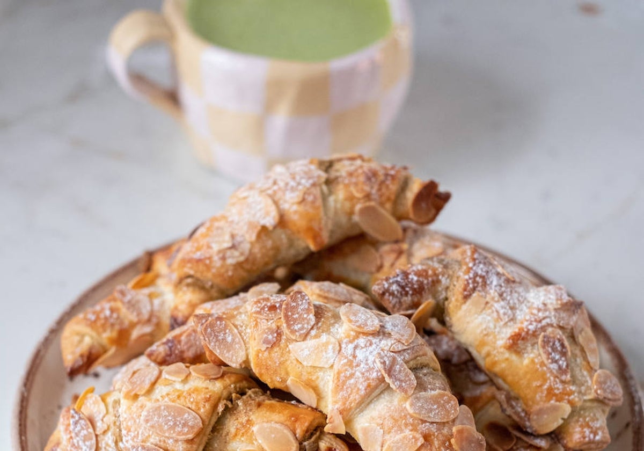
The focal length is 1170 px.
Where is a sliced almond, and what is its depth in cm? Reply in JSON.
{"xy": [586, 338], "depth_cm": 34.2}
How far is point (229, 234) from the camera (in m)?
0.355
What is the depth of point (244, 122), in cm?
49.2
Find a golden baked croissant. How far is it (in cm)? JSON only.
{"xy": [254, 245], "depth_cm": 35.5}
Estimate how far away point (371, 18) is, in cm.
51.6
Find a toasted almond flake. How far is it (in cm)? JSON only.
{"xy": [172, 421], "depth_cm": 31.3}
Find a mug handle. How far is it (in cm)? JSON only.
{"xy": [129, 43], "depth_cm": 49.9}
